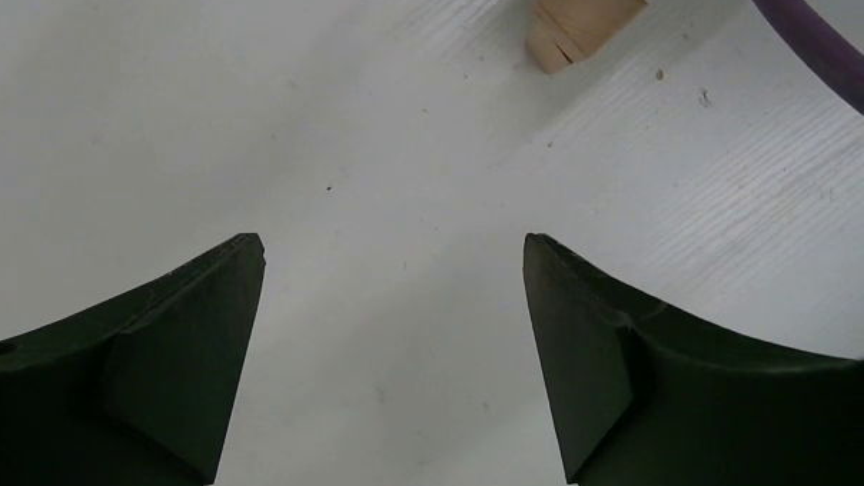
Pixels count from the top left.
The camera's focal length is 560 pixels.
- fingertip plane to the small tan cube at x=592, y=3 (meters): 0.10
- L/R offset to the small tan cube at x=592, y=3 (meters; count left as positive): -0.08
